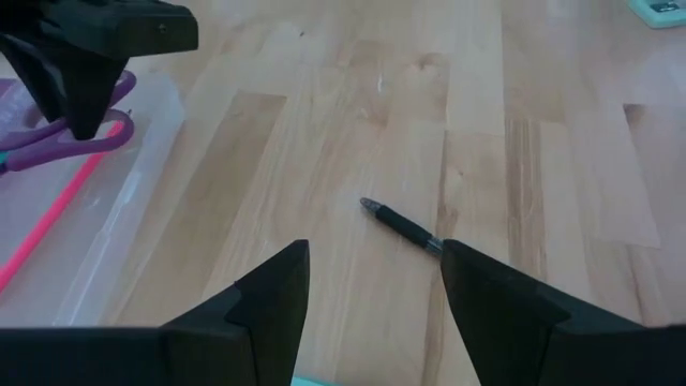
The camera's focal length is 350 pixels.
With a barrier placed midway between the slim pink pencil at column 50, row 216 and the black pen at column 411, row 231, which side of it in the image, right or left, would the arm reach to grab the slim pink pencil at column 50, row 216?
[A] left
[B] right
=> [A] left
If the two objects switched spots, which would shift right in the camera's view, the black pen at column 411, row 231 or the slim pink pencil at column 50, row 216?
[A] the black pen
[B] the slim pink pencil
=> [B] the slim pink pencil
